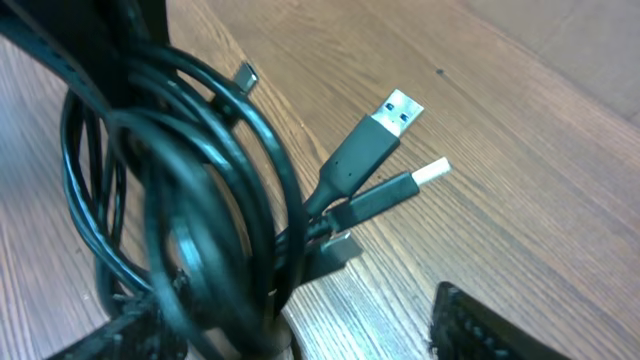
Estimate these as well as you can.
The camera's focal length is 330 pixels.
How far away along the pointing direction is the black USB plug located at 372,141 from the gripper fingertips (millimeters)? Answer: 30
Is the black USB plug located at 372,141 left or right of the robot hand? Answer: right
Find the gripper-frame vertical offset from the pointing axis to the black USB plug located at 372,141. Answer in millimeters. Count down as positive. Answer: -38
